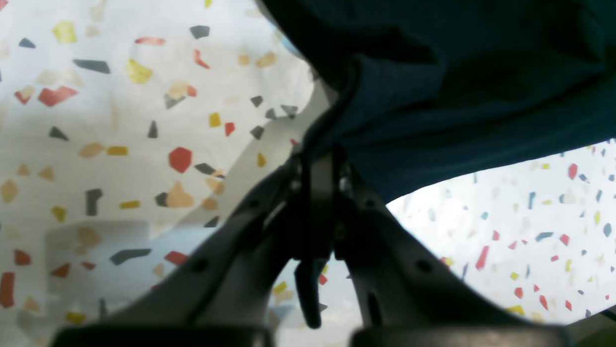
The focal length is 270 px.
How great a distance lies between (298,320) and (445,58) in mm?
200

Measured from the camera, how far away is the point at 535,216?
0.735 feet

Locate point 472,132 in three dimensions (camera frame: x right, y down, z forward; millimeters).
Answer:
(112, -28, 181)

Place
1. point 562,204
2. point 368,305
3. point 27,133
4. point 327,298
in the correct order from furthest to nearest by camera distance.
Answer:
1. point 562,204
2. point 327,298
3. point 27,133
4. point 368,305

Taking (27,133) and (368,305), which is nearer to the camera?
(368,305)

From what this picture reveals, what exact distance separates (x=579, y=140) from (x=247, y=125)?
265 mm

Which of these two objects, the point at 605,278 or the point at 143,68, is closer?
the point at 143,68

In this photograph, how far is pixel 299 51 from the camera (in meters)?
0.168

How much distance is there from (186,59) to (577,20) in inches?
11.06

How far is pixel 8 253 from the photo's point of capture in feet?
0.453

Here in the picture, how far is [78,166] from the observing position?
14.6cm

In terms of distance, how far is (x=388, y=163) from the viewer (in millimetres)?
166

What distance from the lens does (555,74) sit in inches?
7.35

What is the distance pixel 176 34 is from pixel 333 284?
18.2 cm

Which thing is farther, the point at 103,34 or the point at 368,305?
the point at 103,34

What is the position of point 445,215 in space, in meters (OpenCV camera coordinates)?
(0.105, 0.032, 0.203)

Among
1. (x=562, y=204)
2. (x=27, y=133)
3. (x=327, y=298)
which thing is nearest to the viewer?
(x=27, y=133)

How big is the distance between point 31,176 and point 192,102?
8.8 cm

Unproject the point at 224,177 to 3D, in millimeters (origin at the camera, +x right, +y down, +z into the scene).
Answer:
(-50, 3, 165)

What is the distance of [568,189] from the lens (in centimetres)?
23.1

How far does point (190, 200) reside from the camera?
0.161 m

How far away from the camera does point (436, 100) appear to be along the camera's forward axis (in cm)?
17.5

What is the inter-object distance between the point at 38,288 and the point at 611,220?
0.448 m
